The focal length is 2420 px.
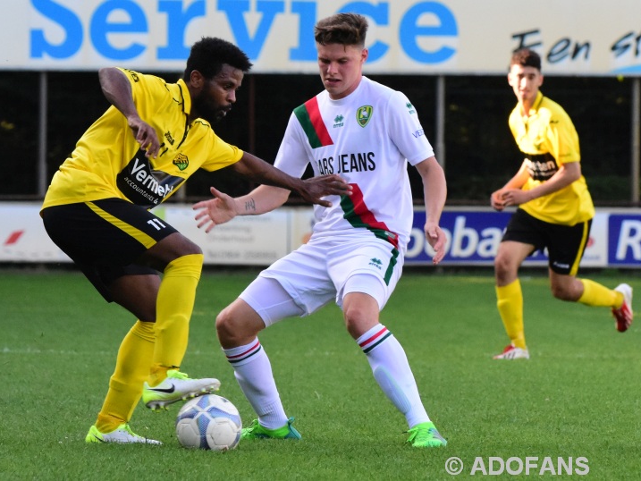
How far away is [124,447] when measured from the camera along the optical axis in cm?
1074

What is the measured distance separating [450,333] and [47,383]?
8.06 meters

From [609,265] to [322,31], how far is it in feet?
81.4

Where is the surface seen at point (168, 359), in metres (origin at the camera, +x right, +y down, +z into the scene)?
(-0.64, 0.50, 10.20)

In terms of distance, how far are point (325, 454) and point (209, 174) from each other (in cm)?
2757

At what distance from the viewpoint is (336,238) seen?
11.6 metres

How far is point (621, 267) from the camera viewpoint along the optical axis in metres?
36.0

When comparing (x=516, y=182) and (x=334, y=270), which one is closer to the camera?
(x=334, y=270)

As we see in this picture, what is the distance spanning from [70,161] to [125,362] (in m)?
1.03

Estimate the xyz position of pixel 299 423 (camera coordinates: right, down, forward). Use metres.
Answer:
(-0.11, 0.95, 12.55)

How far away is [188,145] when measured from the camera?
11295mm

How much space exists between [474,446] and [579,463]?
3.17 ft

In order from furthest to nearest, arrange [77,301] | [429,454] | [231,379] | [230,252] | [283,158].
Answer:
[230,252] > [77,301] > [231,379] > [283,158] > [429,454]

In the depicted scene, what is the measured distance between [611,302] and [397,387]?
10019 mm

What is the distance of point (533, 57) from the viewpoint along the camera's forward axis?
18.8 m

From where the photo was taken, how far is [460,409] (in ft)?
44.3

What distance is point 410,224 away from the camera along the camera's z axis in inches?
466

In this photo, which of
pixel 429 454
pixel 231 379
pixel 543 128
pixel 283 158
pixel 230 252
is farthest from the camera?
pixel 230 252

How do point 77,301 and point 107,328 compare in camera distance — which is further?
point 77,301

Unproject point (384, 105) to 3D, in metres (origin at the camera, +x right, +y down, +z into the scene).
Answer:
(0.31, -0.64, 11.54)

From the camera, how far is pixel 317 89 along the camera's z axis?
37313mm

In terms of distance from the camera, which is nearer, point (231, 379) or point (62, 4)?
point (231, 379)

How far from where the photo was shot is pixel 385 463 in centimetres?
995
